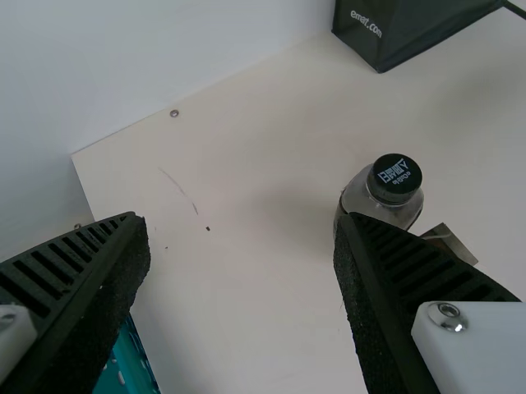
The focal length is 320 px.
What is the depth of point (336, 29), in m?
0.55
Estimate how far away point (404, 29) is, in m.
0.47
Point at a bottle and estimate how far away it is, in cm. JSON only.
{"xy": [384, 192], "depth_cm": 24.7}
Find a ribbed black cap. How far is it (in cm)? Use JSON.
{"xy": [395, 176], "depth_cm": 24.9}
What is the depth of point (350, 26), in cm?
52.4
